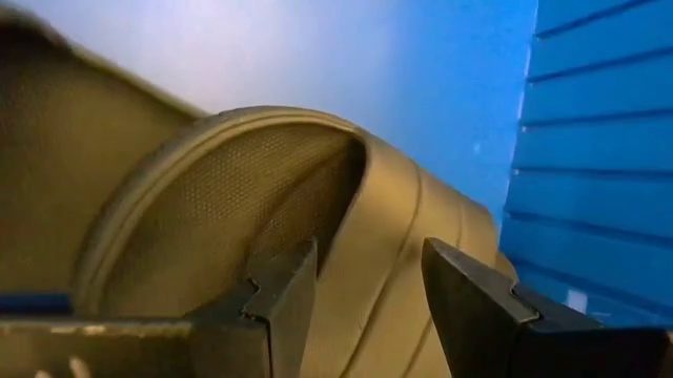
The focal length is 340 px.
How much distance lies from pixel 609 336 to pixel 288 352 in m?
0.06

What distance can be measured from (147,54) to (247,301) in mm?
134

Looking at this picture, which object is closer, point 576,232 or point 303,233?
point 303,233

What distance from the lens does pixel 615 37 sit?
7.17 inches

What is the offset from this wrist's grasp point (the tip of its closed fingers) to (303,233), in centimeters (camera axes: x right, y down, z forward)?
(-2.4, -0.3, 2.2)

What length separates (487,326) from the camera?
66mm

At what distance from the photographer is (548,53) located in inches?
8.72

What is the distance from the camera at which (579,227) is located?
186mm

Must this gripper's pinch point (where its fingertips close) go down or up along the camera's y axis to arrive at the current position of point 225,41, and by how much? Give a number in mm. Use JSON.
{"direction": "up", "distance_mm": 90}

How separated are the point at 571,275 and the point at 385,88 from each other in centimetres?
14.8

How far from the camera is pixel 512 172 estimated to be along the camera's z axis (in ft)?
0.78

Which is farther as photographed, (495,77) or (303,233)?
(495,77)

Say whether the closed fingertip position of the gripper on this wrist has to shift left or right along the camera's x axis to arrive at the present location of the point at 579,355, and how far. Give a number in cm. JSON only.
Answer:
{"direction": "right", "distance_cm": 2.1}

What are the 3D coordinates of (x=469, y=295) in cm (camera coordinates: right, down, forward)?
(2.8, 2.2, 7.3)

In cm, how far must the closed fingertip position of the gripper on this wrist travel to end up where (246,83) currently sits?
10.5

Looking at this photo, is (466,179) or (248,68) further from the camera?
(466,179)

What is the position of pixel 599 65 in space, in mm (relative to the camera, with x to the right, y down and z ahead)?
(146, -71, 188)

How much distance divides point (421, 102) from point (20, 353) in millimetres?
203

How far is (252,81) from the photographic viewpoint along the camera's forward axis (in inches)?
6.48

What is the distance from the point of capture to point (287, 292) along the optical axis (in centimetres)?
6.8

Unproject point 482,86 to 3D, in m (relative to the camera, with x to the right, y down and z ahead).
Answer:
(0.094, -0.070, 0.224)

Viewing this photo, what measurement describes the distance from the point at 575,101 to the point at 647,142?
1.90 inches

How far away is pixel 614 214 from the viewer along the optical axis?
0.17 metres

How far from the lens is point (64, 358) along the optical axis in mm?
35

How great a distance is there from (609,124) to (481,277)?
164 millimetres
